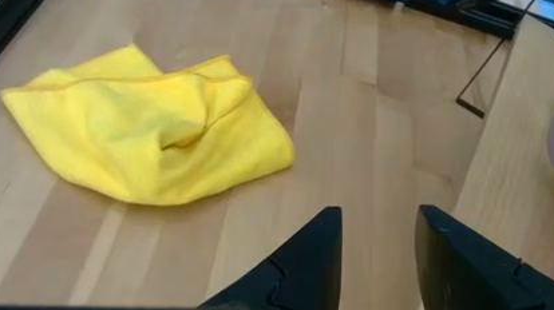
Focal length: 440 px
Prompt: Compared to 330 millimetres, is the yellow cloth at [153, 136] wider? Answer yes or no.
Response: no

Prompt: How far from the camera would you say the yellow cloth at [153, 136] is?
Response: About 344 millimetres.

